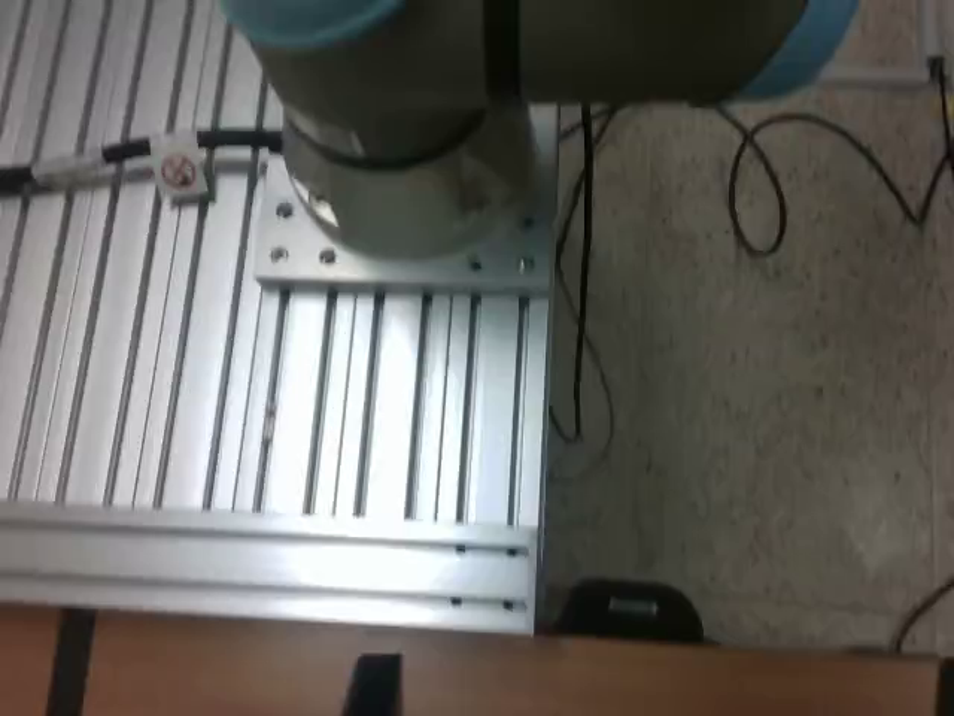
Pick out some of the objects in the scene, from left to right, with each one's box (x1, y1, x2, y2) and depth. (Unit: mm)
brown wooden board: [83, 613, 939, 716]; 575 mm
black plastic object: [556, 580, 705, 644]; 843 mm

